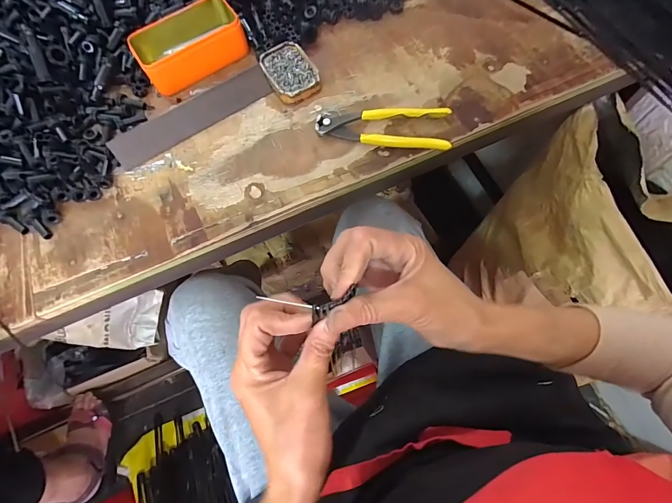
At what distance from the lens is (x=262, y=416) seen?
0.23 m

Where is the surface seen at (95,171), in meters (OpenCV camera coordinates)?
(-0.303, -0.101, 0.441)

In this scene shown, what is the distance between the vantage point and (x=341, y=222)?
1.791 ft

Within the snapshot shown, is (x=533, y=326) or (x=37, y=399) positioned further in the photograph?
(x=37, y=399)

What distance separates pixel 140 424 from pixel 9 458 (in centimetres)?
30.0

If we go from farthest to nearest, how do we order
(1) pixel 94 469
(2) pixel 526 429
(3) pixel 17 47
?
(1) pixel 94 469 → (3) pixel 17 47 → (2) pixel 526 429

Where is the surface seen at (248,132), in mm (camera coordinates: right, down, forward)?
(-115, -155, 457)

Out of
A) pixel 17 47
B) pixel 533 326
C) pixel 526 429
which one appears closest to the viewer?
pixel 533 326

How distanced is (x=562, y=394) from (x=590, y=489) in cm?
28.5

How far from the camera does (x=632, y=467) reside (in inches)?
8.11

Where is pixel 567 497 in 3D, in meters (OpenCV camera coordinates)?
(0.134, 0.143, 0.203)

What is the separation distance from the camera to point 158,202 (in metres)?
0.43

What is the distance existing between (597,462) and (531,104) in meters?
0.39

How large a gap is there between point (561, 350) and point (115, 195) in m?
0.51

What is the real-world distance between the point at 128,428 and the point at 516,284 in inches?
44.41

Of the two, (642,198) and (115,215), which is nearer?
(115,215)

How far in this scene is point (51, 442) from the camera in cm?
102.2

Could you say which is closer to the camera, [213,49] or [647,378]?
[647,378]

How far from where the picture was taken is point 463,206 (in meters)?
1.14

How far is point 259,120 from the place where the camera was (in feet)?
1.51

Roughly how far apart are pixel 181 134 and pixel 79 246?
0.18m

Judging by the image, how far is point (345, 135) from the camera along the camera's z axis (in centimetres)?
44.2

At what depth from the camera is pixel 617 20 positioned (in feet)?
1.53
